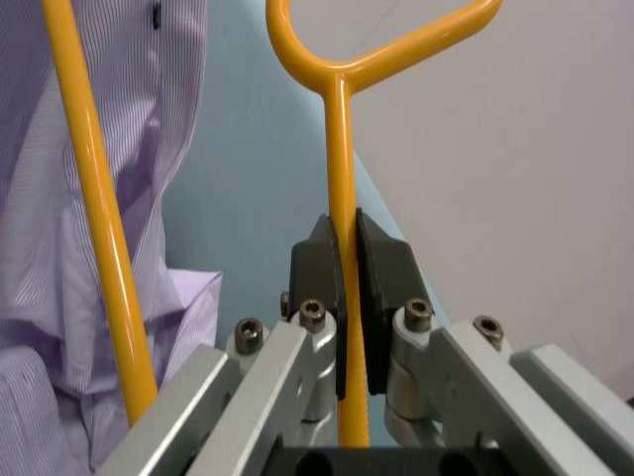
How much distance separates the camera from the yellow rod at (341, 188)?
Close to 13.5 centimeters.
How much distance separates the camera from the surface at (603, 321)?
Close to 61.9 centimeters.
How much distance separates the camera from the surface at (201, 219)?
Close to 64.2 centimeters.
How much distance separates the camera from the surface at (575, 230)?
Close to 61.6 centimeters.
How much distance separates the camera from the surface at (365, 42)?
Close to 68.3 centimeters.
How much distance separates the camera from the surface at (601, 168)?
Close to 59.3 centimeters.
